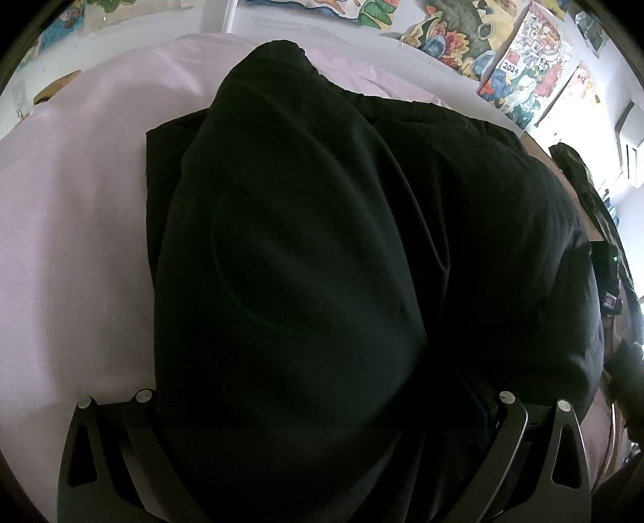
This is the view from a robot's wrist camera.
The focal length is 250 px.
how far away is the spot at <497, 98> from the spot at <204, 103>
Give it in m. approximately 0.703 m
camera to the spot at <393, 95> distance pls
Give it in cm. approximately 30.2 cm
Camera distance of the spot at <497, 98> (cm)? approximately 41.0 cm
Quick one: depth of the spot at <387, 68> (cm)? approximately 37.0 cm
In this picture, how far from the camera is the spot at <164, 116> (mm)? approximately 118 mm
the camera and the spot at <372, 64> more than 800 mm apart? no
